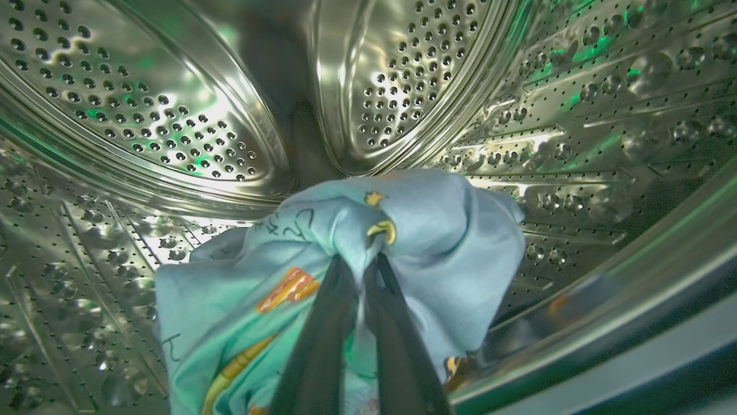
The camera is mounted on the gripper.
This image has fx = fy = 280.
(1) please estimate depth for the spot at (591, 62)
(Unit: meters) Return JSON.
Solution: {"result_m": 0.218}
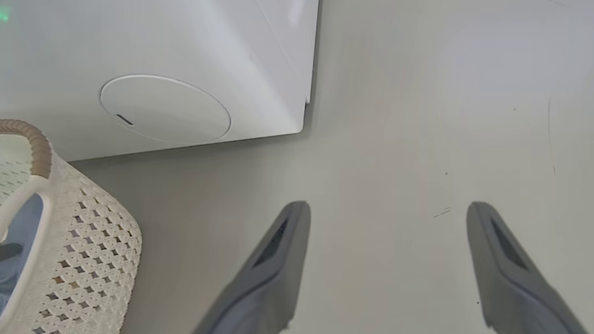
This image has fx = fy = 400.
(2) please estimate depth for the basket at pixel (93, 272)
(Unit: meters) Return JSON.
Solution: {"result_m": 0.369}
